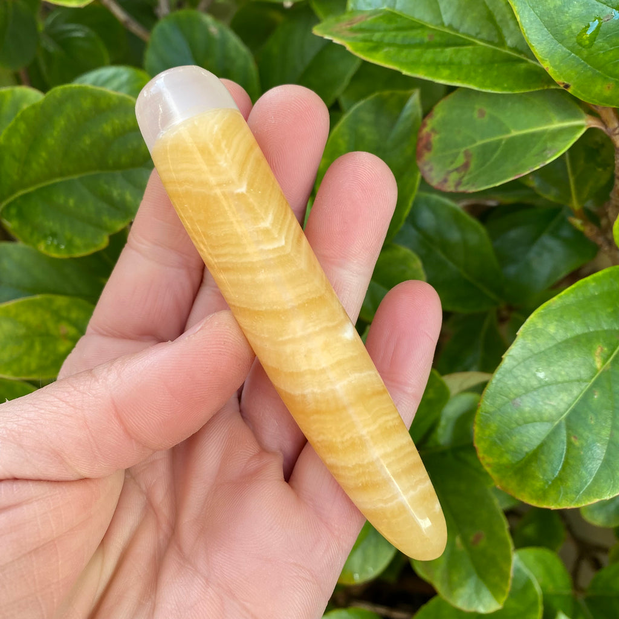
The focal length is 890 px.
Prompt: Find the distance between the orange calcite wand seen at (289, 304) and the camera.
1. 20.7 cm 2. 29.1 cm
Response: 1

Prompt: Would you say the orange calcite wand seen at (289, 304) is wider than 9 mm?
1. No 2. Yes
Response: 2

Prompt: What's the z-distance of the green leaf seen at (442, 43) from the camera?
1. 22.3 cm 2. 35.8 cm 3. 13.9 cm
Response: 1

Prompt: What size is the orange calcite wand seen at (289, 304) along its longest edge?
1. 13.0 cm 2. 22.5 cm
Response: 1

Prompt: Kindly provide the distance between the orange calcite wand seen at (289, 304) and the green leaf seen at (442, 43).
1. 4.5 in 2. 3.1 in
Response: 2

